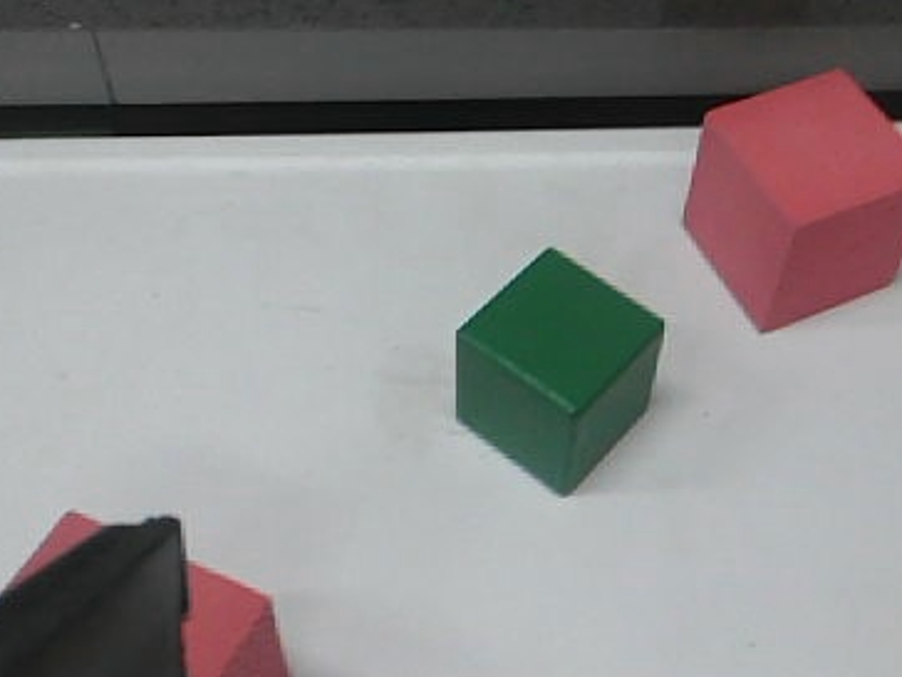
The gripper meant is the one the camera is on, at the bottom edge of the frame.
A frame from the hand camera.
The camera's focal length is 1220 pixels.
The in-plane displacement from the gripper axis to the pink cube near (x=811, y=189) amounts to 8 cm to the right and 3 cm down.
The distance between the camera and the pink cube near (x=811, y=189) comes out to 41 cm.
